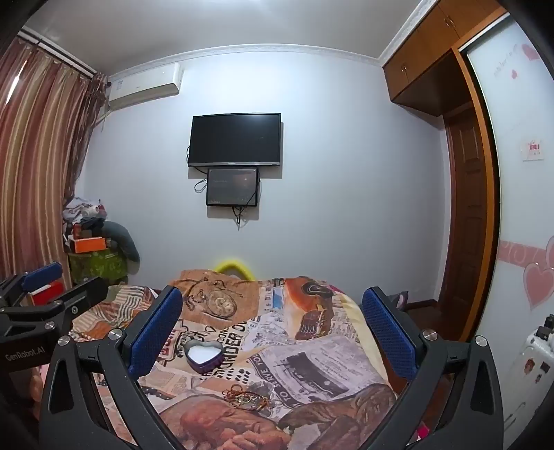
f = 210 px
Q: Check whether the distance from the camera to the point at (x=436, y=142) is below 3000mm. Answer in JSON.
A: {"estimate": true}
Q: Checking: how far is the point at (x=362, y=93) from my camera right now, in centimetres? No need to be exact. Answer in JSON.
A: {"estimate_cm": 154}
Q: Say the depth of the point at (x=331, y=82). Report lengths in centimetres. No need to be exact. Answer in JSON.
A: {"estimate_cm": 153}
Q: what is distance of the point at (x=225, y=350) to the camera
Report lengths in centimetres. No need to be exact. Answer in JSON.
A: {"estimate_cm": 49}
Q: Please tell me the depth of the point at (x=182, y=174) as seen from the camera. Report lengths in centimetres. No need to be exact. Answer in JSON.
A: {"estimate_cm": 162}
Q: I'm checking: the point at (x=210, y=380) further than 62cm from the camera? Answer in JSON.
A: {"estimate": false}
